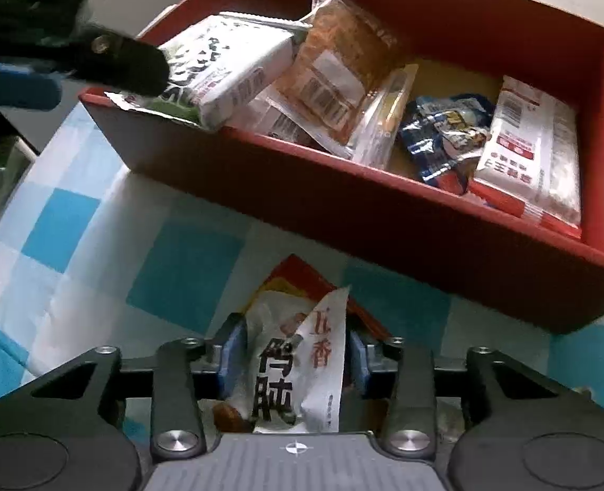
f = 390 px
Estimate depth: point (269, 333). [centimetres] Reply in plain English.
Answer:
It's 14 cm away.
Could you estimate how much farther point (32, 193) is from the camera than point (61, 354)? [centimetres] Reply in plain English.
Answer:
About 6 cm.
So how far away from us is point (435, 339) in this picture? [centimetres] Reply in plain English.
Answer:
Depth: 17 cm.
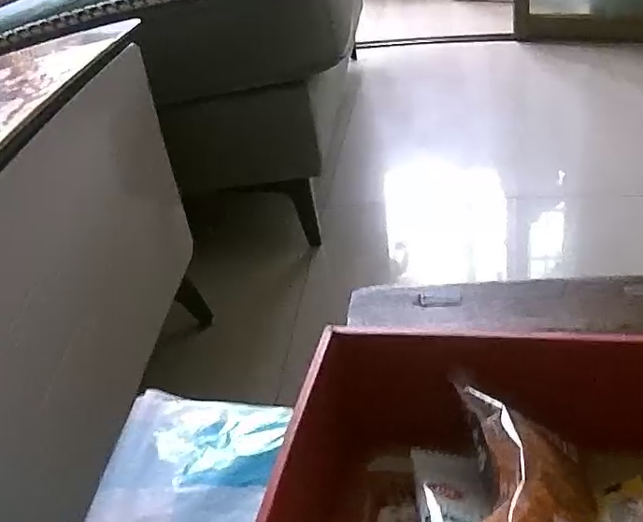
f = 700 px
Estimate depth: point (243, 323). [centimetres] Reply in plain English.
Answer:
It's 89 cm away.
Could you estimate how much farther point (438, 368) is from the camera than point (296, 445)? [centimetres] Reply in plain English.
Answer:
About 4 cm.
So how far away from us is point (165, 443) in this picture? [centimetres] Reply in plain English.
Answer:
Depth: 38 cm.
